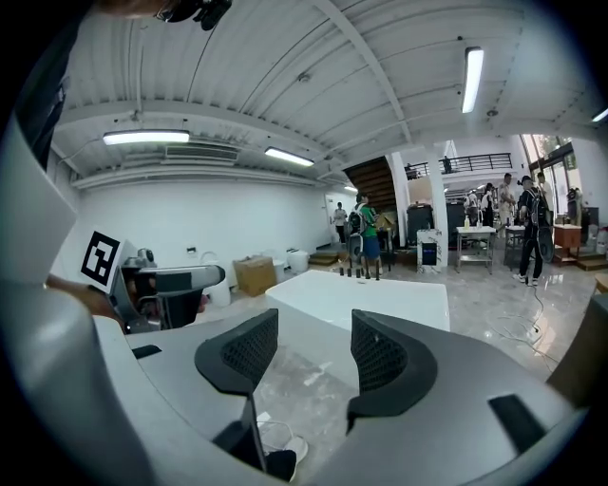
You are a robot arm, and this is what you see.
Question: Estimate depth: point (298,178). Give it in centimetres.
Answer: 391.6 centimetres

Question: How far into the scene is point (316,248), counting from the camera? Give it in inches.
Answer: 203.3 inches

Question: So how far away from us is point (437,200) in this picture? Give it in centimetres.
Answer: 226.6 centimetres

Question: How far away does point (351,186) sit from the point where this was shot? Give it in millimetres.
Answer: 5628 millimetres

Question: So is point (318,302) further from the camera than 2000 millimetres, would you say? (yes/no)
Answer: No

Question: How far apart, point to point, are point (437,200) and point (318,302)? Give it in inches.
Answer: 120.6 inches

